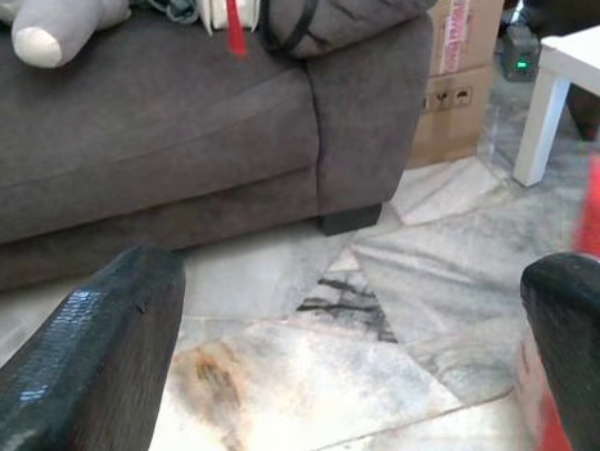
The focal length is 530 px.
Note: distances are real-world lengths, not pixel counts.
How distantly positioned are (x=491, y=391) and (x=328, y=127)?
1.751 feet

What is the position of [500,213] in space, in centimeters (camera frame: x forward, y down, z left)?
(114.6, -2.7, -44.9)

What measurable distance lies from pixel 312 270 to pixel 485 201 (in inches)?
17.32

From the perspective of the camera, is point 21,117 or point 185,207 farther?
point 185,207

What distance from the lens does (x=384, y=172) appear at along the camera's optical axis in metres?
1.030

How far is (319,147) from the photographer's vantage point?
0.957 metres

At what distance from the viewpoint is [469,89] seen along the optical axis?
118.5 cm

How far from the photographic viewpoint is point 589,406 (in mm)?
75

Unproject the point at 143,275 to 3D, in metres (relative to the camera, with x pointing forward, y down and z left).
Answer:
(0.084, 0.008, 0.025)

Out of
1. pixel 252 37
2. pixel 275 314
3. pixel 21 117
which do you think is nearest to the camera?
pixel 21 117

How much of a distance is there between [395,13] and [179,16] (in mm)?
397

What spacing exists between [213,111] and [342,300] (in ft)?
1.426

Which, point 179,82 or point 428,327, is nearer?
point 179,82

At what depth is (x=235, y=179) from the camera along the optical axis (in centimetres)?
92.1

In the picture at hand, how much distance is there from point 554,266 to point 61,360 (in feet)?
0.269

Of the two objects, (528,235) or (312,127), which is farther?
(528,235)

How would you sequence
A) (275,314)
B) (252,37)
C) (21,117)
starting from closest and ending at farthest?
(21,117) → (252,37) → (275,314)

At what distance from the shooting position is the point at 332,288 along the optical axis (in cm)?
103.9

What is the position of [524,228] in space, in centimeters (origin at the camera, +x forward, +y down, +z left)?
(110.6, 0.5, -48.8)

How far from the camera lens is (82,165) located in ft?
2.719

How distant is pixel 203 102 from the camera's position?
0.838m

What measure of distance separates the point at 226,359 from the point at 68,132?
46.4 cm

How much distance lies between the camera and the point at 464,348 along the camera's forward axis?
91.0cm
